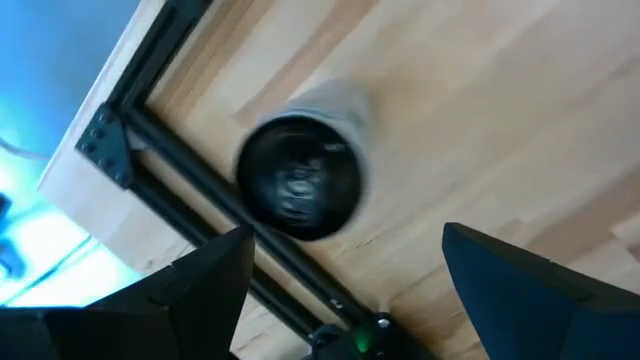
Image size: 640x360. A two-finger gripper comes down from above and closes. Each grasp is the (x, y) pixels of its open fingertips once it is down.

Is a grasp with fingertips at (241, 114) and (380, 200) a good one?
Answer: Yes

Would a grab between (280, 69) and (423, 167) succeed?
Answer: No

